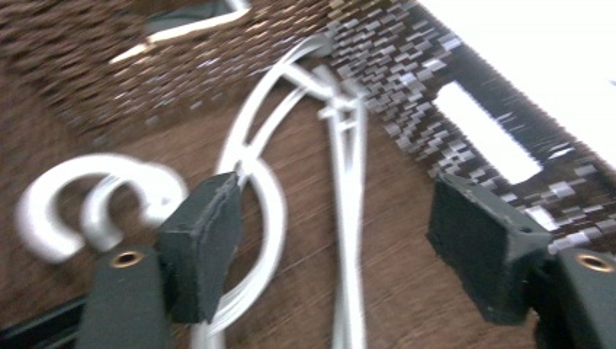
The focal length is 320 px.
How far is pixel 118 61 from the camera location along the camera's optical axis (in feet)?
0.76

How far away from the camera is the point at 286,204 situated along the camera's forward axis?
0.824 feet

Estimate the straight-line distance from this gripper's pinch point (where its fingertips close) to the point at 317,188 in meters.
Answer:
0.15

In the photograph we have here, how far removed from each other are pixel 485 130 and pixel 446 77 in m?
0.04

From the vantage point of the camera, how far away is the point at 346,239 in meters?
0.23

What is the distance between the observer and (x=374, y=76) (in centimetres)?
28.1

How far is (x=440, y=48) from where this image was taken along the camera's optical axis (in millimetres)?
208

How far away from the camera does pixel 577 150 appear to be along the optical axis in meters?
0.16

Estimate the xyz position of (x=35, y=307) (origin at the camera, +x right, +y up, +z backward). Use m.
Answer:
(-0.111, -0.055, -0.128)

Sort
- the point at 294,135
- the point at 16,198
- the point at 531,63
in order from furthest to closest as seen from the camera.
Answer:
the point at 531,63 > the point at 294,135 > the point at 16,198

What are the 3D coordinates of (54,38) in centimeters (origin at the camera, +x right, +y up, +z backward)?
(-16.2, 8.7, -20.1)

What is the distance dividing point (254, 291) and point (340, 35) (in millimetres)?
239

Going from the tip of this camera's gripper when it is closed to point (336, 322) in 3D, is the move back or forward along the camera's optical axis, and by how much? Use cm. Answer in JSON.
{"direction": "forward", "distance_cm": 9.9}

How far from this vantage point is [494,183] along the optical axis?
8.41 inches

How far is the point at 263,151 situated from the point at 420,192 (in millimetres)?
138

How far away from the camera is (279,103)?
0.979 feet

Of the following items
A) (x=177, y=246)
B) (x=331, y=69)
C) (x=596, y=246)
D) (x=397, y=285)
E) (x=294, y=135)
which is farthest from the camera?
(x=331, y=69)

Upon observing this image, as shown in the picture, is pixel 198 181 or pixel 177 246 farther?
pixel 198 181

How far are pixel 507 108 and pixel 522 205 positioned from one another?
0.215ft

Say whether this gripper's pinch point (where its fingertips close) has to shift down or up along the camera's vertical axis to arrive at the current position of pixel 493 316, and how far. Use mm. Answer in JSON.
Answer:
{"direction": "down", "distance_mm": 26}

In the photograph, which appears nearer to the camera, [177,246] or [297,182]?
[177,246]

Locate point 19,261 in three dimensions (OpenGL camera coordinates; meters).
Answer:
(-0.120, -0.037, -0.131)

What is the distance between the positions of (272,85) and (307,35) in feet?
0.19

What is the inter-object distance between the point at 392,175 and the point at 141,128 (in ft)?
0.73

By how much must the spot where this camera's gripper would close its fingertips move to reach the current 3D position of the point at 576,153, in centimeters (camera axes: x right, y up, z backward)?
(12.9, 1.7, -4.9)

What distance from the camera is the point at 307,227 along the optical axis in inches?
9.58

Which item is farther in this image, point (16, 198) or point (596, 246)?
point (596, 246)
